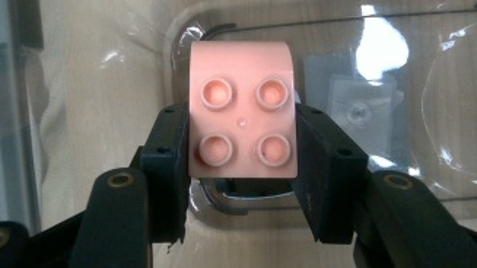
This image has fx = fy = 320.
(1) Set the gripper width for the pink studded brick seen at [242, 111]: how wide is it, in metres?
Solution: About 0.035 m
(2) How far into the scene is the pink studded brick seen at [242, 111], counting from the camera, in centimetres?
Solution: About 10.6 cm
